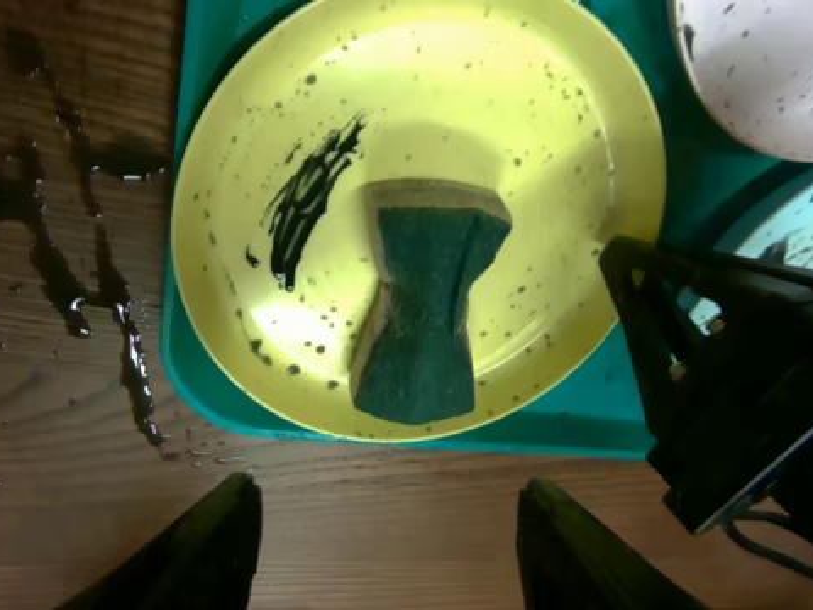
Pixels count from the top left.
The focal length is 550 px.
Say the move that gets the fingers lined up with the sponge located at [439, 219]. Answer in m. A rough figure will do. Use a full sentence.

Lining the jaws up with the sponge requires a translation of 0.02 m right and 0.01 m up.

Which way should you move, and how far in each direction, so you point directly at the yellow-green plate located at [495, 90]? Answer in m. A rough figure will do. Use a full sentence.

Getting the TCP in line with the yellow-green plate takes 0.04 m right and 0.05 m up.

how far ahead of the gripper tips is the yellow-green plate along its axis
Answer in m. A rough figure will do. Use a full sentence.

The yellow-green plate lies ahead of the gripper tips, along the gripper axis, by 0.14 m.

